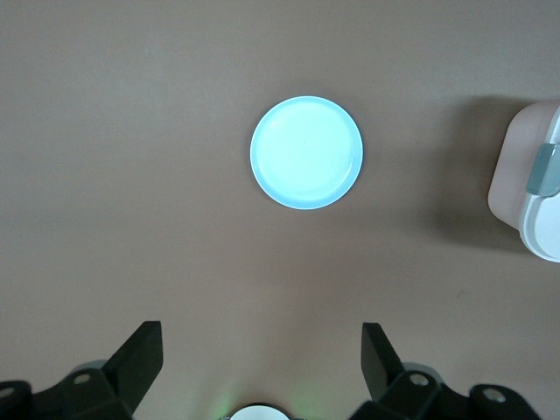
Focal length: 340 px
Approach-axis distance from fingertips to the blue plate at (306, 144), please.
Around 416 millimetres
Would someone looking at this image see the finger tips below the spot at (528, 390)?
No
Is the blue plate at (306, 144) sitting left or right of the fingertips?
Right
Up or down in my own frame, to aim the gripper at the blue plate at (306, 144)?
Up
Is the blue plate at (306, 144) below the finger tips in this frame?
No
